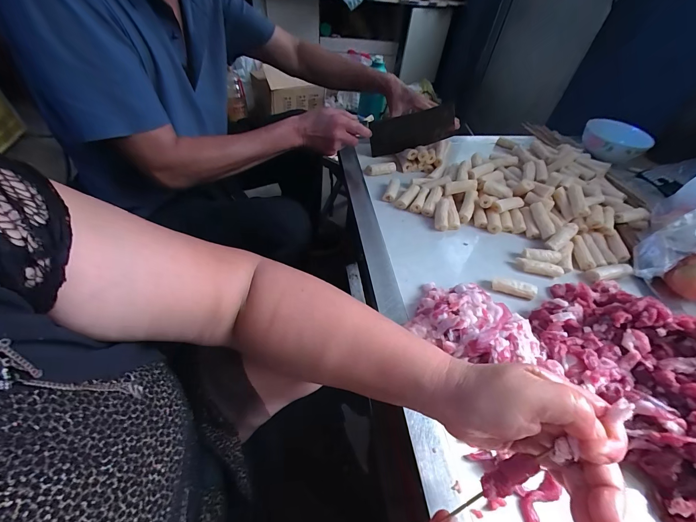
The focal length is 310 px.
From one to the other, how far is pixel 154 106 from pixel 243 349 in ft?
1.347

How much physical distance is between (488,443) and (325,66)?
0.736 metres

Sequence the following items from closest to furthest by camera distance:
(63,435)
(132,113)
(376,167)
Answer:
(63,435) → (132,113) → (376,167)

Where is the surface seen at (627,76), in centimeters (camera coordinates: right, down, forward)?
(90.7, -59.9, 99.3)

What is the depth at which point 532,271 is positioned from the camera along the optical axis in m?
0.474

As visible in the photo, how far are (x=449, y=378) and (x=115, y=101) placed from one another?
1.823 feet

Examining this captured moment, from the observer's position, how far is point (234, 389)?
350 millimetres

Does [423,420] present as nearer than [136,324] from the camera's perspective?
No

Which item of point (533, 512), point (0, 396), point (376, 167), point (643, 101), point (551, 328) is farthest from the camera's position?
point (643, 101)

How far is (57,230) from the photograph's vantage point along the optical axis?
0.578 feet

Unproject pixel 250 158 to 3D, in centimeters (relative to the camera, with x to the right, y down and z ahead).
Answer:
(-17.4, -18.4, 54.6)

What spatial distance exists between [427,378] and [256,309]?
154 millimetres

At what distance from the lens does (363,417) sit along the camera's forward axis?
0.788m

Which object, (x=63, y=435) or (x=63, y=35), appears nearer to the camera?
(x=63, y=435)

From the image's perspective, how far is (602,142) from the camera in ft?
2.184

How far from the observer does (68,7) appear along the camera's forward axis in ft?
1.238

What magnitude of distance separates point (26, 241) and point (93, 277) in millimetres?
36

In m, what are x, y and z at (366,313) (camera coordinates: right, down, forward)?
(0.017, 0.047, 0.273)

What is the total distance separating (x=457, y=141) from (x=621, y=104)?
766 mm

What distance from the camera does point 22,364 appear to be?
0.163 m

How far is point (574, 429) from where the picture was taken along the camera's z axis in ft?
0.644

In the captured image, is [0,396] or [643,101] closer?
[0,396]

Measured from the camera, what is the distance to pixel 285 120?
0.557m
